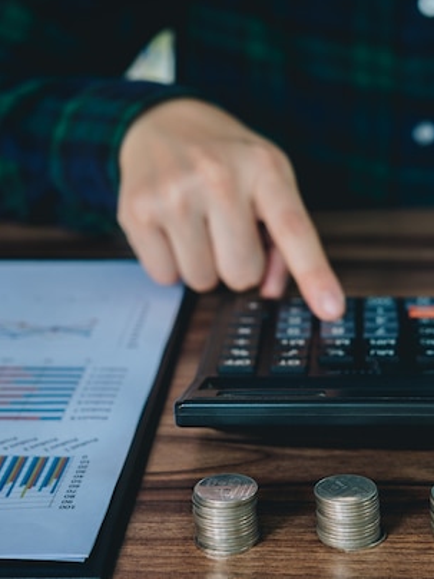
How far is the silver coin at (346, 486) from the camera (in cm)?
36.9
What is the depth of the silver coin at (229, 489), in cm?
36.8
